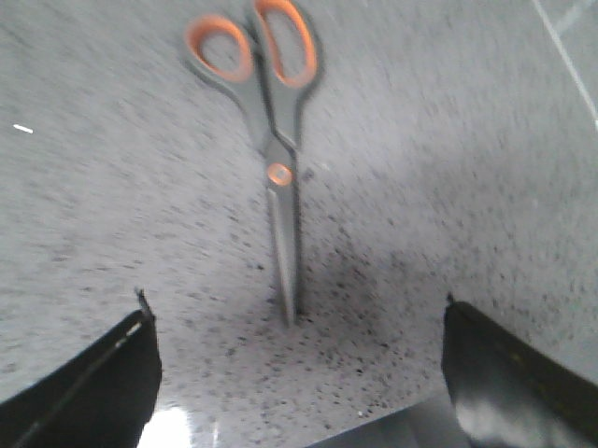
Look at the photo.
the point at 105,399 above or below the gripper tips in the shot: Below.
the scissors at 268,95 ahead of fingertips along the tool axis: 16.9 cm.
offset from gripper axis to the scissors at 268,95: Left 1.8 cm / up 4.3 cm.
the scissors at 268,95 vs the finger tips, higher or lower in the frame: Higher.
